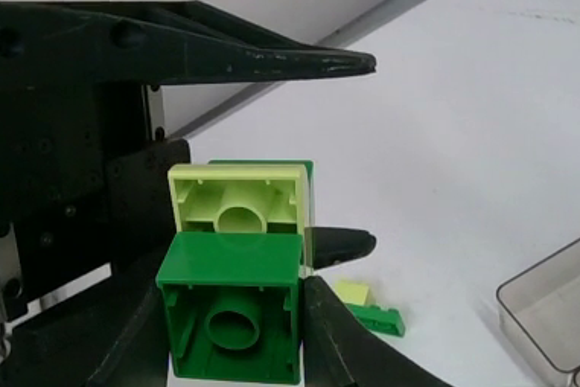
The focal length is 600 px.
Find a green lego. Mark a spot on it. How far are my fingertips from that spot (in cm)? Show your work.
Where the fingertips would meet: at (237, 289), depth ≈ 14.9 cm
Green lego: at (230, 284), depth ≈ 13.1 cm
Ahead = object depth − fingertip depth = 13.1 − 14.9 = -1.8 cm
Right of the fingertips ≈ -0.1 cm
Down from the fingertips ≈ -0.3 cm
Straight-line distance = √(ahead² + right² + down²) = √((-1.8)² + (-0.1)² + (-0.3)²) = 1.8 cm
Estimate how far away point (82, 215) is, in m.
0.21
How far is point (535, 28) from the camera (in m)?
0.65
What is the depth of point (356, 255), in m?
0.21
